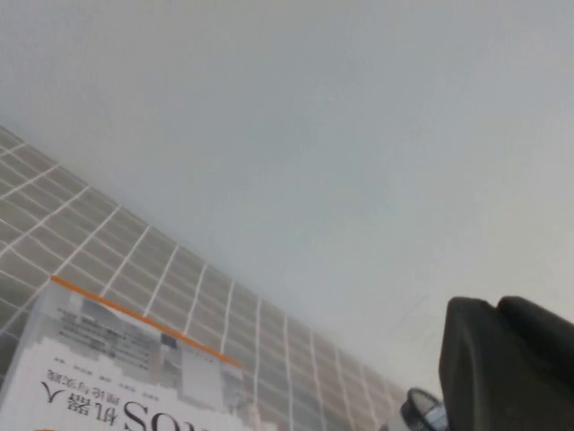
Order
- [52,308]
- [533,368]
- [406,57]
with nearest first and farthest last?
1. [533,368]
2. [52,308]
3. [406,57]

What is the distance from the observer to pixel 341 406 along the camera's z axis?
696 millimetres

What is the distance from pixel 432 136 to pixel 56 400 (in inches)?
22.55

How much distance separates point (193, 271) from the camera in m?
0.761

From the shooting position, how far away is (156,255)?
73.4cm

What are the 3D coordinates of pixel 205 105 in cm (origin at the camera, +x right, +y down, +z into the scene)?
(-10.2, -15.9, 73.6)

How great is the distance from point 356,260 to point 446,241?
132 millimetres

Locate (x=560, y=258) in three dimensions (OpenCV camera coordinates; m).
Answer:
(0.409, 0.052, 0.802)

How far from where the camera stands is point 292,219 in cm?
78.9

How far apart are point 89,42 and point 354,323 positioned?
554mm

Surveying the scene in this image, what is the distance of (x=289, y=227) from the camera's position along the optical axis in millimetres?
794

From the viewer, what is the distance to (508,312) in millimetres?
102

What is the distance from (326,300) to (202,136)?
31.0 cm

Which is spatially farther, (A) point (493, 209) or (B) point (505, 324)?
(A) point (493, 209)

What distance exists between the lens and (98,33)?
2.333 feet

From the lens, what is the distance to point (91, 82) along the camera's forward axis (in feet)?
2.408

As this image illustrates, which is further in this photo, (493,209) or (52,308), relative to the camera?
(493,209)
